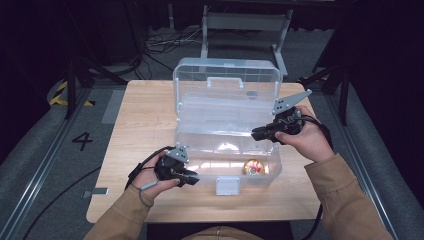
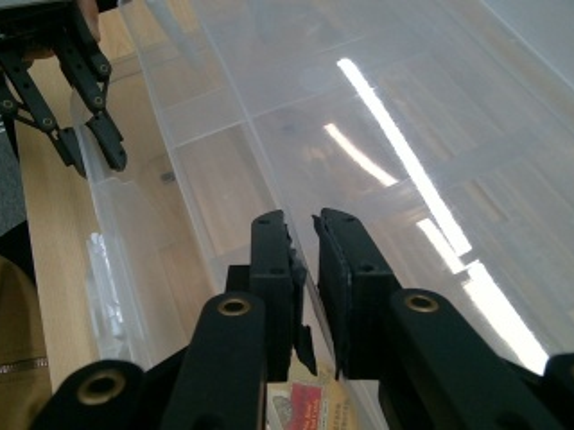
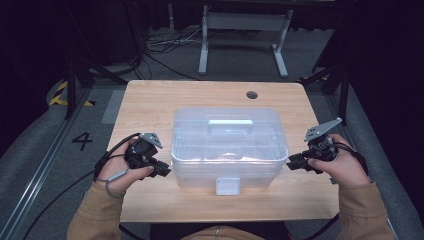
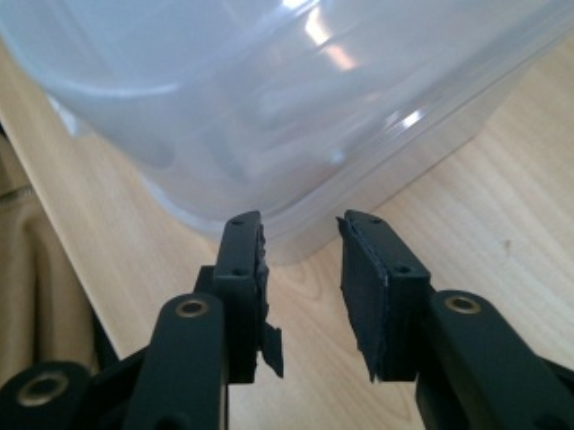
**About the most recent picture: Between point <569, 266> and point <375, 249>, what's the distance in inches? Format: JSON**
{"value_in": 7.3}

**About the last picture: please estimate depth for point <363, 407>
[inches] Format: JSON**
{"value_in": 8.0}

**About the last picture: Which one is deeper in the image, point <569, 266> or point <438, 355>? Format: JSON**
{"value": "point <569, 266>"}

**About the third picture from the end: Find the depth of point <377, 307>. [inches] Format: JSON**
{"value_in": 3.0}

